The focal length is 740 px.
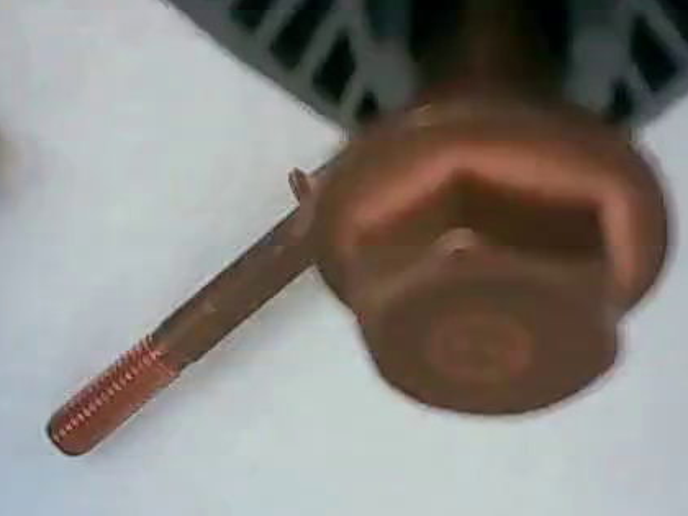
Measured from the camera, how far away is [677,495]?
28.6 centimetres

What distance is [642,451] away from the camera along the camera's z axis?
0.29m

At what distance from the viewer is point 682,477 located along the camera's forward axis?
0.943 feet

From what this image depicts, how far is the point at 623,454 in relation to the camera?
0.29m

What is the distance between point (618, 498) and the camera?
28.7 centimetres

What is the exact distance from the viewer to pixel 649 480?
28.8 centimetres

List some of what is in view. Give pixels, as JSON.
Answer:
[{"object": "copper-coloured flanged hex-head bolt", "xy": [490, 259]}]
